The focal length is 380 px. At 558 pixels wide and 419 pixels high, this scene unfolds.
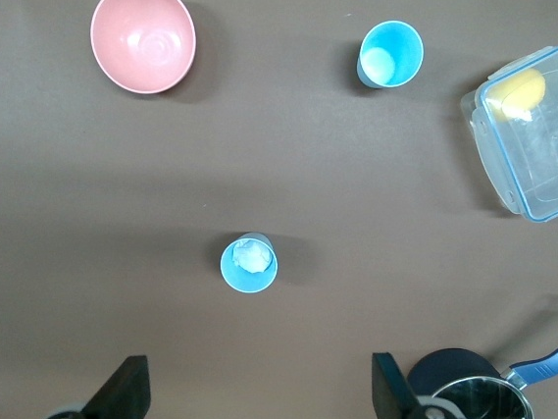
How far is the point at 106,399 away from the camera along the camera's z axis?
115 millimetres

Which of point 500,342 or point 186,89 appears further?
point 500,342

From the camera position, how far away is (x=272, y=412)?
2.081 feet

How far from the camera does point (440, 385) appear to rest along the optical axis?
0.534 meters

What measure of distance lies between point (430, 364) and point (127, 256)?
0.505 m

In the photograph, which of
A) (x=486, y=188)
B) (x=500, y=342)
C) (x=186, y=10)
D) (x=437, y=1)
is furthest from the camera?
(x=500, y=342)

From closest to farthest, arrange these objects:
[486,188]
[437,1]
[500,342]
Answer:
[437,1], [486,188], [500,342]

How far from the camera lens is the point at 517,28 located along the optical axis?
20.66 inches

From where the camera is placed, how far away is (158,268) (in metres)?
0.595

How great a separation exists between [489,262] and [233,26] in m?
0.519

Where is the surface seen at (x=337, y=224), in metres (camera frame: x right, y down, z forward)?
(0.090, 0.023, 0.576)

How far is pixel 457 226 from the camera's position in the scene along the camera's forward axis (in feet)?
1.879

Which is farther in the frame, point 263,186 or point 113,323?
point 113,323

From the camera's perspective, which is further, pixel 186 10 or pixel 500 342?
pixel 500 342

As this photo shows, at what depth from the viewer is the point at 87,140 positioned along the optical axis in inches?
22.19

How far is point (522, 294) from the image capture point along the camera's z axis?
1.929ft

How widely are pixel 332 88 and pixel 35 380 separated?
0.675m

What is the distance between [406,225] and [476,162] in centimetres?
13.7

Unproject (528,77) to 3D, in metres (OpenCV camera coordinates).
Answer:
(0.318, -0.169, 0.478)

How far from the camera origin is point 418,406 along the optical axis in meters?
0.109

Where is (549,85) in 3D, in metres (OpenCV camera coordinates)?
(0.352, -0.161, 0.486)

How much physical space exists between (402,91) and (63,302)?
2.021 feet

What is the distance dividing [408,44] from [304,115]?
0.534 feet
